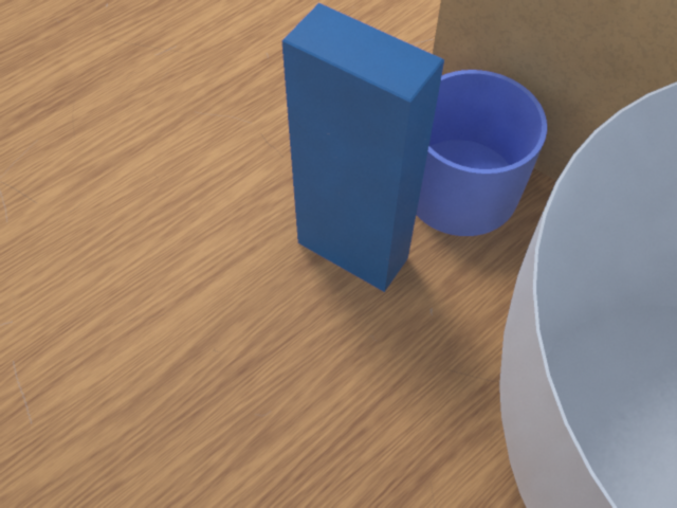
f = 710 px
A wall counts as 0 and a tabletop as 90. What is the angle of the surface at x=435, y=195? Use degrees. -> 1
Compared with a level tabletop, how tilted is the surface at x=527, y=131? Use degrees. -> 90
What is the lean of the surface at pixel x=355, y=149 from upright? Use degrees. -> 0
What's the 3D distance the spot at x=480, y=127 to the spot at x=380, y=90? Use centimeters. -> 20.4
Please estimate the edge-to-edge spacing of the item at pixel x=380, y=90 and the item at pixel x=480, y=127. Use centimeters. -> 2.8
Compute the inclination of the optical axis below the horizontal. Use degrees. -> 60
